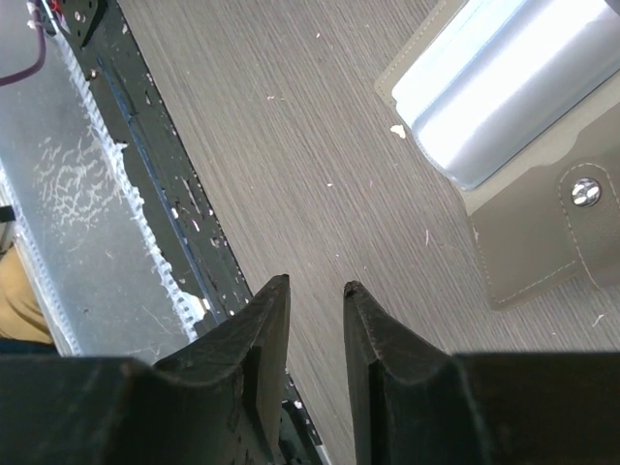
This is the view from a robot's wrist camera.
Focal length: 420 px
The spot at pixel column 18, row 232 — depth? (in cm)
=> approximately 74.6 cm
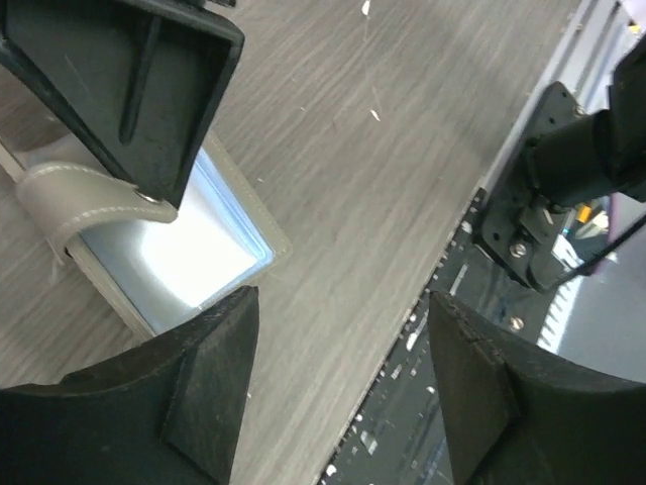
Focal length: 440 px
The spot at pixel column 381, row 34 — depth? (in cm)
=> approximately 31.2 cm
